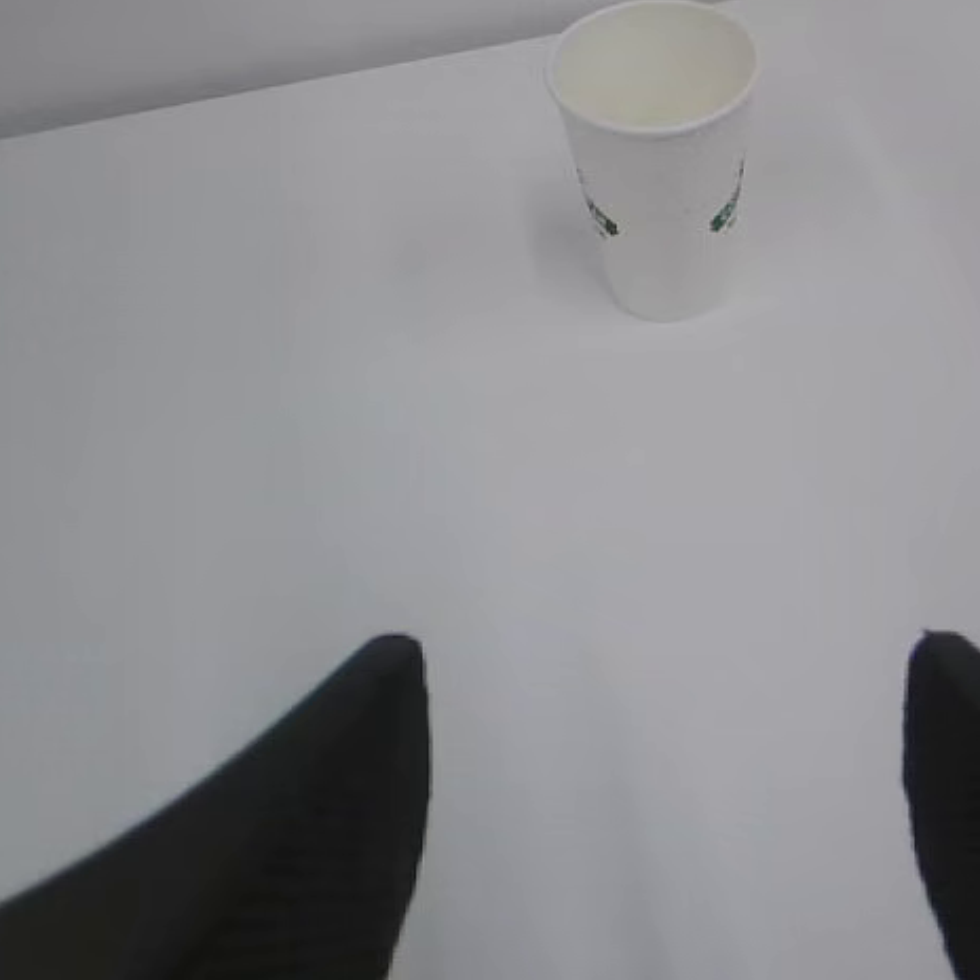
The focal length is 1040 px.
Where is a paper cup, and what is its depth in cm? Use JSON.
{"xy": [657, 155], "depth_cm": 39.2}
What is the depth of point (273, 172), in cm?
57.5
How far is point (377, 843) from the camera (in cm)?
9.5
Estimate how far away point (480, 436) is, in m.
0.450
